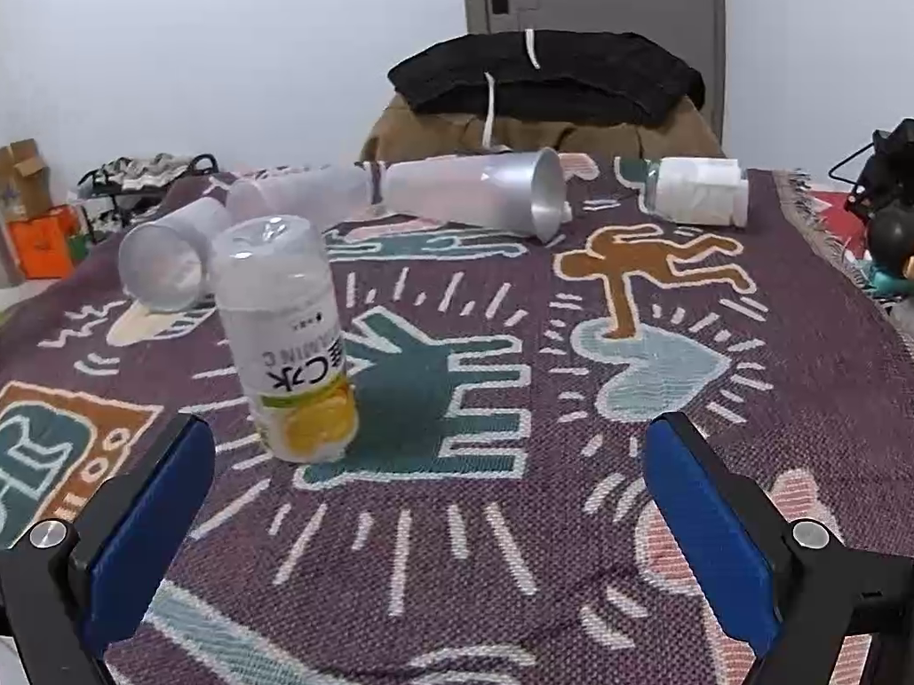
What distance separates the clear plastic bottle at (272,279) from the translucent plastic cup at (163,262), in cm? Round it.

25

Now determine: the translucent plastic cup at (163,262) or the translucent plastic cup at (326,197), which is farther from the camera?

translucent plastic cup at (326,197)

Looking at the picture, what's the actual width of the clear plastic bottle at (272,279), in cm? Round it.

6

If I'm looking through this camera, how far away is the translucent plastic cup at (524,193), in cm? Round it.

47

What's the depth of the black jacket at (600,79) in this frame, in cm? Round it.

74

